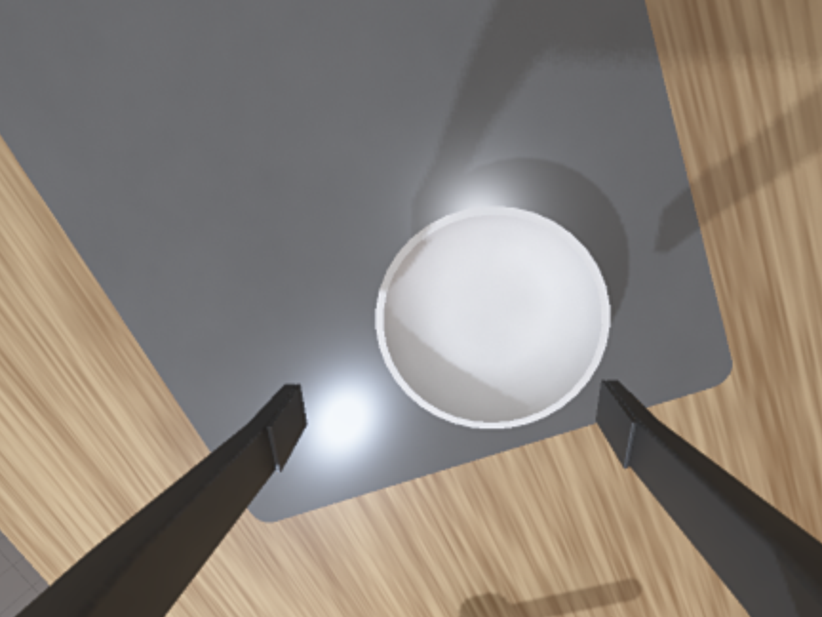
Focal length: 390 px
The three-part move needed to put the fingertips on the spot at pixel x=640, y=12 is 3 inches to the right, 5 inches up and 3 inches forward.
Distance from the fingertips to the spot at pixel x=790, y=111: 7 inches.
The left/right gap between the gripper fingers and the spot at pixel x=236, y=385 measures 4 inches to the left.
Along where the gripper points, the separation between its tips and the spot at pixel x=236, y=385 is 3 inches.
